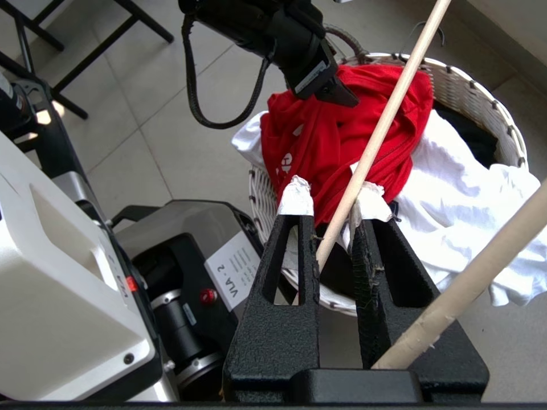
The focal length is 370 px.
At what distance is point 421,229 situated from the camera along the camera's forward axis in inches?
17.39

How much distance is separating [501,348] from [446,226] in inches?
16.55

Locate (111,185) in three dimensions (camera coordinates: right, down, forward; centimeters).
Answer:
(-53.2, -6.3, 127.2)

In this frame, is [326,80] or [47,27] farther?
[47,27]

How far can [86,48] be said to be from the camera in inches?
58.87

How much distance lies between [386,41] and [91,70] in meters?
1.123

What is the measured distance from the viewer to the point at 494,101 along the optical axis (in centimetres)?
43.7

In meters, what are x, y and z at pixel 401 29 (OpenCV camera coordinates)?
(0.317, -0.436, 0.905)

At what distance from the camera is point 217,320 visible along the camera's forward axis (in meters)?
0.672

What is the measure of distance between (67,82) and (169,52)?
13.61 inches

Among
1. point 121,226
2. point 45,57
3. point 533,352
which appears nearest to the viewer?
point 533,352

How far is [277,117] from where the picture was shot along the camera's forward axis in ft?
1.556

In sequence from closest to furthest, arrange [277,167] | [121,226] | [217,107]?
1. [277,167]
2. [121,226]
3. [217,107]

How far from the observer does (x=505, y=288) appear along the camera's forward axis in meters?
0.377

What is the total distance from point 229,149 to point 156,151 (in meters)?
0.278

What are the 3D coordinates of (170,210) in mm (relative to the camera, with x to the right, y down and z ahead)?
(-208, 12, 772)

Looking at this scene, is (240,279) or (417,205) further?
(240,279)

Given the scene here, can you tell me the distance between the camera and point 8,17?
1783mm

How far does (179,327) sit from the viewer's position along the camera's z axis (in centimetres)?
73.8

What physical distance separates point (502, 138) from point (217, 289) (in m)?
0.507

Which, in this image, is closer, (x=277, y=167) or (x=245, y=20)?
(x=245, y=20)

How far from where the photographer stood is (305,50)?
36.4 centimetres

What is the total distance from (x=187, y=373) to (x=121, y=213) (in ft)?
1.259
